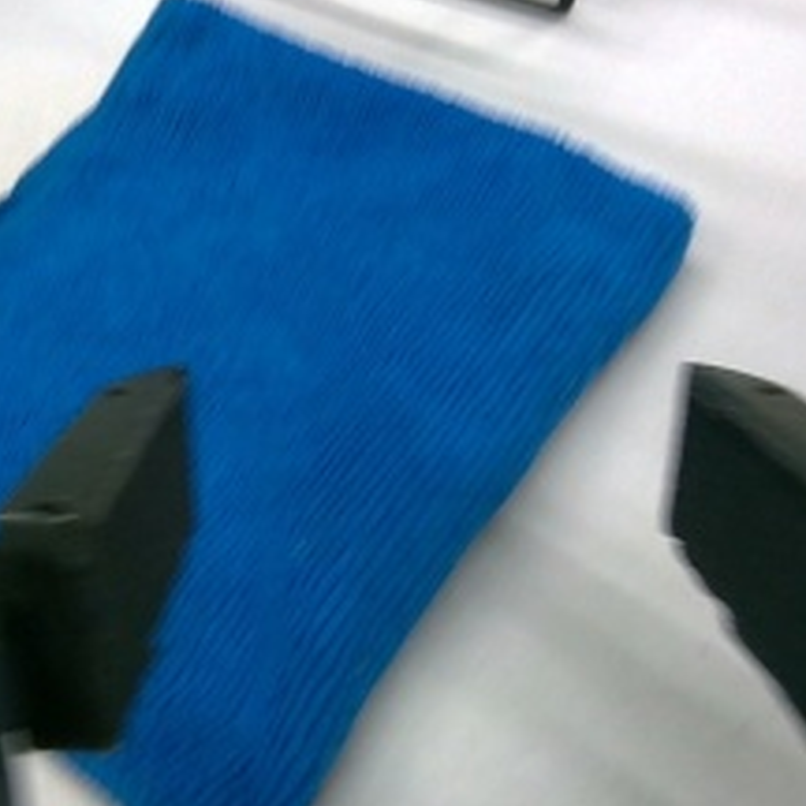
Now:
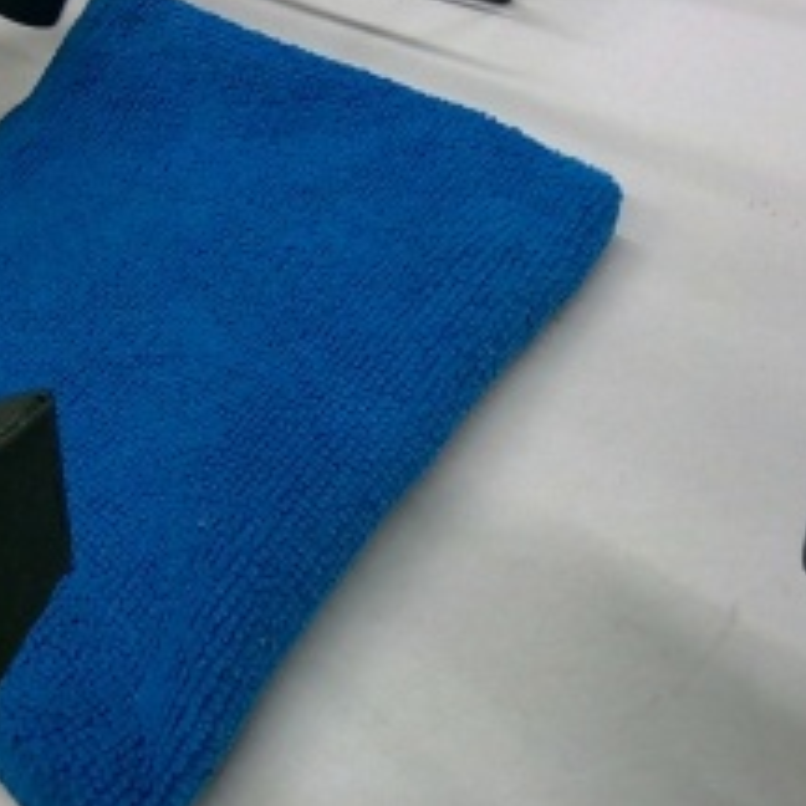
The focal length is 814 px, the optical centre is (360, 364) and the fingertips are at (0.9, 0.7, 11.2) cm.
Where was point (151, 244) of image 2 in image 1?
[223, 264]
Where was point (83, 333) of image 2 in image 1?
[161, 354]
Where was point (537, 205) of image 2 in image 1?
[612, 229]
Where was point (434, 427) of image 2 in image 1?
[521, 454]
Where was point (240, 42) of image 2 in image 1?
[304, 62]
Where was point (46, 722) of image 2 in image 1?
[155, 743]
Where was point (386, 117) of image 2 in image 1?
[455, 139]
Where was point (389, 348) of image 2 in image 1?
[476, 374]
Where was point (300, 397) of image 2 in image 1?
[389, 422]
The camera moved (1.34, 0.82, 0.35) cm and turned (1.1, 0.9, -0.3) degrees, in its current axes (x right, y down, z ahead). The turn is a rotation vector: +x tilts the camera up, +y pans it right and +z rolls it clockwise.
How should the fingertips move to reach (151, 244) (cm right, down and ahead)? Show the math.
Same point in image 1: (223, 264)
Lens distortion: small
Corrected for the turn = (223, 264) rotated by (-1.1, -0.9, 0.3) degrees = (211, 279)
Shift in x = 211 − 151 = 60 px
Pixels from centre = 211 − 360 = -149 px
Depth = (focal length × move right − pixels from centre × move ahead) / shift = (814 × 1.34 − (-149) × 0.35) / 60 = (1090.76 − (-52.15)) / 60 = 1142.91 / 60 = 19.0 cm
Right of the camera = (x − centre x) × depth / focal length = (151 − 360) × 19.0 / 814 = -4.9 cm
Down from the camera = (y − centre y) × depth / focal length = (244 − 364) × 19.0 / 814 = -2.8 cm
Offset = (right, down, depth) − fingertips = (-4.9, -2.8, 19.0) − (0.9, 0.7, 11.2) = (-5.8, -3.5, 7.8) cm
Between the fingers? no
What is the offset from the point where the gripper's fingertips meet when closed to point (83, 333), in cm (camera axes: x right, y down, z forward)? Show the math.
Same point in image 1: (161, 354)
Lens distortion: small
Corrected for the turn = (161, 354) rotated by (-1.1, -0.9, 0.3) degrees = (147, 369)
Shift in x = 147 − 83 = 64 px
Pixels from centre = 147 − 360 = -213 px
Depth = (focal length × move right − pixels from centre × move ahead) / shift = (814 × 1.34 − (-213) × 0.35) / 64 = (1090.76 − (-74.55)) / 64 = 1165.31 / 64 = 18.2 cm
Right of the camera = (x − centre x) × depth / focal length = (83 − 360) × 18.2 / 814 = -6.2 cm
Down from the camera = (y − centre y) × depth / focal length = (333 − 364) × 18.2 / 814 = -0.7 cm
Offset = (right, down, depth) − fingertips = (-6.2, -0.7, 18.2) − (0.9, 0.7, 11.2) = (-7.1, -1.4, 7.0) cm
Between the fingers? no
